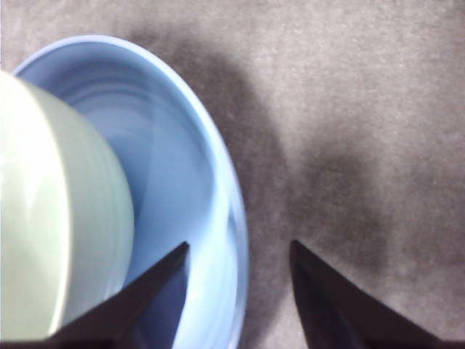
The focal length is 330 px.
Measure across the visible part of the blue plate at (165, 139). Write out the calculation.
True span ≈ 15.0 cm
Opposite edges: (81, 36), (239, 332)
Span in the image = √((239 − 81)² + (332 − 36)²) = 336 px
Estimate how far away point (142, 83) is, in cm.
16.2
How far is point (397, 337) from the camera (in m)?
0.07
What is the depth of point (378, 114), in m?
0.12
